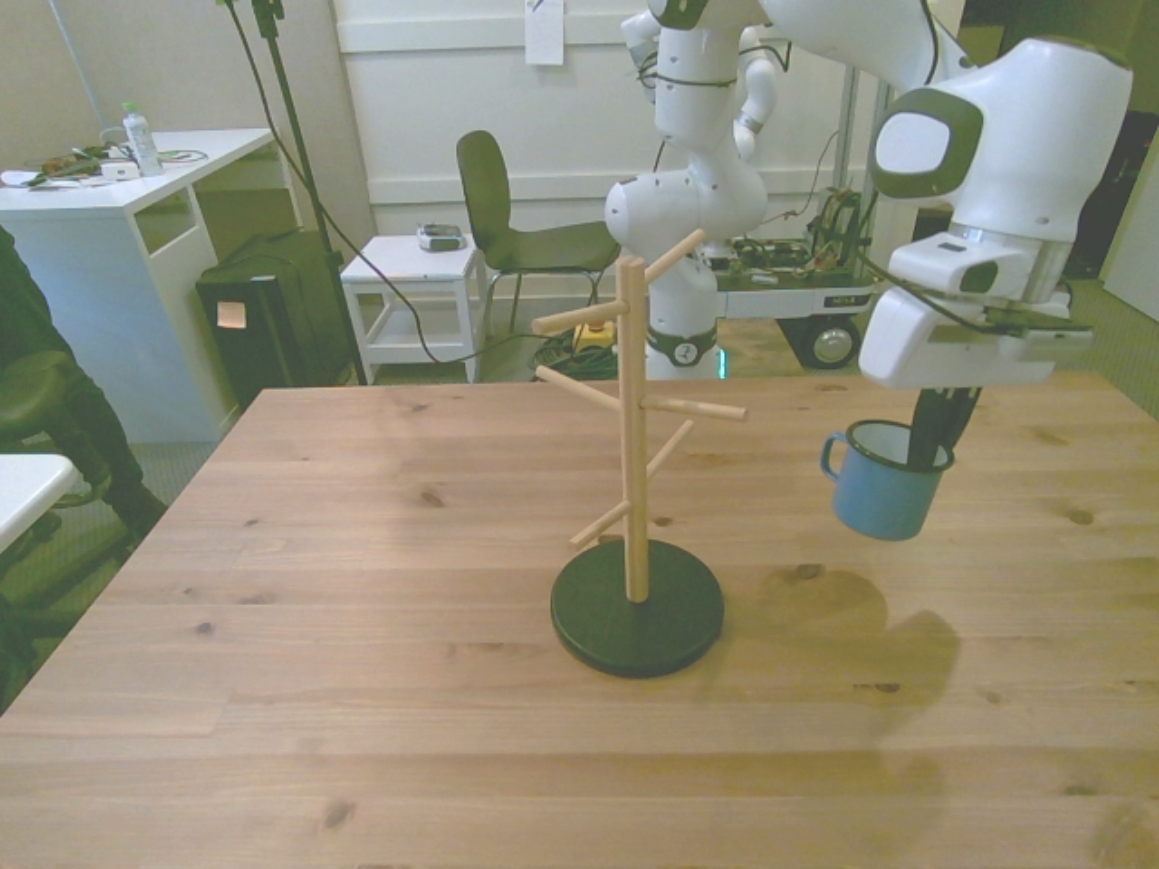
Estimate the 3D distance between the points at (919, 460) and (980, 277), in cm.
17.7
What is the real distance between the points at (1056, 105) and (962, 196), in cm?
8.1
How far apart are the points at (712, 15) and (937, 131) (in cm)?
37.9
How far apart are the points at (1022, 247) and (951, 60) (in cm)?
25.3
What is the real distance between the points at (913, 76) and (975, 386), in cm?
31.7
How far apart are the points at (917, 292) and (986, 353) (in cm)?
9.4
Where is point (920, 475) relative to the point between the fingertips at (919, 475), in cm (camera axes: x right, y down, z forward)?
-0.4, -0.1, -1.3
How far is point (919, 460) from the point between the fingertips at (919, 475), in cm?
2.1
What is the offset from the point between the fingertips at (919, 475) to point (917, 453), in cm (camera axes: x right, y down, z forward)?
-0.8, -2.0, -1.4
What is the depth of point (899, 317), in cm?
53.4
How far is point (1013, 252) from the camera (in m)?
0.515
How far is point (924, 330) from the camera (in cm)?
53.3
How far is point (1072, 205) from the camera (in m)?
0.504
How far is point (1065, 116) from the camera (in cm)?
47.9
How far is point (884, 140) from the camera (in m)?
0.582
